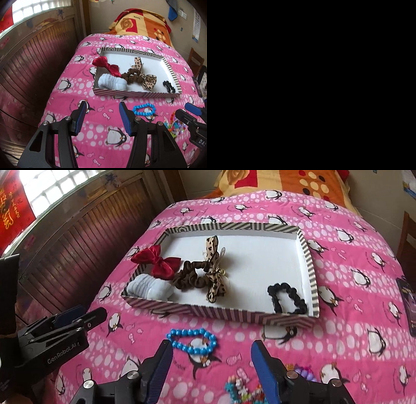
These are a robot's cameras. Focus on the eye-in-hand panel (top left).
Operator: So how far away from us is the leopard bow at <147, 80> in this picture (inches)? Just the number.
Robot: 9.1
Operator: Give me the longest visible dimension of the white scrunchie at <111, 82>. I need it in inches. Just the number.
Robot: 3.3
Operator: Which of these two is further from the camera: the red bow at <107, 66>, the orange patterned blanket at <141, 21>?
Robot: orange patterned blanket
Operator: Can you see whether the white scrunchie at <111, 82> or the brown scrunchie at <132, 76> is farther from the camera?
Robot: brown scrunchie
